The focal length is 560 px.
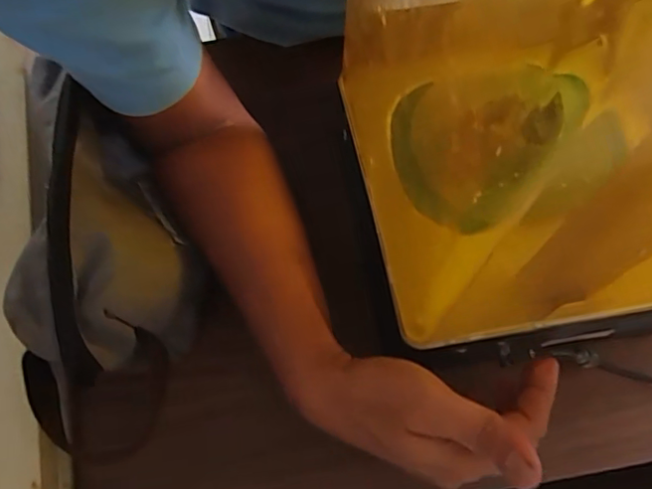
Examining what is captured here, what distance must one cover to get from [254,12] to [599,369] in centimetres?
42.7

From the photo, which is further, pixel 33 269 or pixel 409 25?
pixel 409 25

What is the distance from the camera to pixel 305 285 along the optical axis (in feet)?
1.270

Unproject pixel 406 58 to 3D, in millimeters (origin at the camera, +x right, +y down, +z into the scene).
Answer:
(57, -134, 406)

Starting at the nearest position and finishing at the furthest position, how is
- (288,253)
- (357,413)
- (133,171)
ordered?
(357,413)
(288,253)
(133,171)

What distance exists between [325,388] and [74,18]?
25.3 centimetres

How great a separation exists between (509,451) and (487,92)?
24.6 centimetres

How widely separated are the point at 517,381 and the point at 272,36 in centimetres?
38.3

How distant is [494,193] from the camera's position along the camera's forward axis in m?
0.391

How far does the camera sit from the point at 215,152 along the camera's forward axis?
0.417 metres

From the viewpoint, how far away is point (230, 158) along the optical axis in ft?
1.373

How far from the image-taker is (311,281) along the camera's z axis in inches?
15.51

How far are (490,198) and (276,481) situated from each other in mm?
296

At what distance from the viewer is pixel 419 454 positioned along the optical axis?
313 millimetres

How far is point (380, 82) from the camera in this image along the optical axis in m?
0.411

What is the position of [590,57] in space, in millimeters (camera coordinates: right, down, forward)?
(175, -124, 380)

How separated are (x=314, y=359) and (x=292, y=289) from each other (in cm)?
5.6

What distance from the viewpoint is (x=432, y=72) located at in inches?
16.12

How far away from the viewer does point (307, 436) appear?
50.8 cm

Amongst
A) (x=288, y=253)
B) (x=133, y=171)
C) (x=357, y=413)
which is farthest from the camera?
(x=133, y=171)

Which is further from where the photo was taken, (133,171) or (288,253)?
(133,171)

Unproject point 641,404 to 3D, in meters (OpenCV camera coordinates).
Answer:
(0.242, 0.123, 0.439)

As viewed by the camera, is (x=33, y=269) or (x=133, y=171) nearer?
(x=33, y=269)
